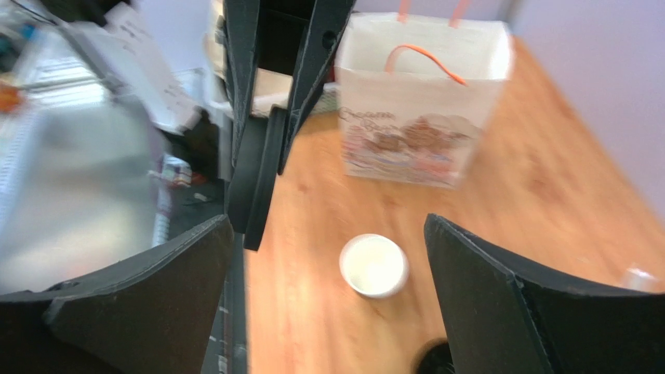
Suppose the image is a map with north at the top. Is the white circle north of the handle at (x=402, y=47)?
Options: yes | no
no
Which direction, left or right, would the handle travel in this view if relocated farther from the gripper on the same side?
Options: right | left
right
